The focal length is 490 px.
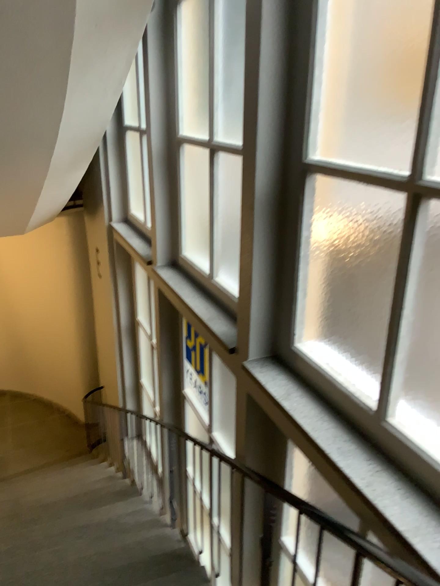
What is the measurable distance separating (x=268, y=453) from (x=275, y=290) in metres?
0.94

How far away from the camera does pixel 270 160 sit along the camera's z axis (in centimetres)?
212

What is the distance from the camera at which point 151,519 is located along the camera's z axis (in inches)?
153

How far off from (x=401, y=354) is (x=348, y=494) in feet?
1.73

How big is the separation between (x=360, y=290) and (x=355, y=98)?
828mm

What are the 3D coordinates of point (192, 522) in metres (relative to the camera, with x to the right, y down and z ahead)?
(-0.18, 1.63, 3.37)

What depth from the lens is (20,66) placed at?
2387mm

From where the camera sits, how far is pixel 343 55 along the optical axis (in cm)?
201

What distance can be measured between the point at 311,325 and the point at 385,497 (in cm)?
90

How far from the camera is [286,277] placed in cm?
227

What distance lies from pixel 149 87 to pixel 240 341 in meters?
2.06

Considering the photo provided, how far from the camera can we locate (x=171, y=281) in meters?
3.53

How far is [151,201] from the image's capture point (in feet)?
12.5

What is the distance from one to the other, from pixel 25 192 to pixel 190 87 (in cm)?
171

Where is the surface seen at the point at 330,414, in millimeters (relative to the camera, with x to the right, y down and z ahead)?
(464, 535, 2035)

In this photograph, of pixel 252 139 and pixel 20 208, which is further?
pixel 20 208

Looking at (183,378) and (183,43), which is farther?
(183,378)

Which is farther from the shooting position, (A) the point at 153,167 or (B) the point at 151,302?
(B) the point at 151,302

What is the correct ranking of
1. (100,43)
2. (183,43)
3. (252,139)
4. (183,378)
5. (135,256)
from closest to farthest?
(252,139) → (100,43) → (183,43) → (183,378) → (135,256)

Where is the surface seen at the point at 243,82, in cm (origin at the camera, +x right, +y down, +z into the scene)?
(10, -88, 209)

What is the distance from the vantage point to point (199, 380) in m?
3.68

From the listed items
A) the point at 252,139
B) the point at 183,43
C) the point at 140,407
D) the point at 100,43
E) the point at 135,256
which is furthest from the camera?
the point at 140,407

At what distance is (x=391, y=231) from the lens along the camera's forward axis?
1.62m
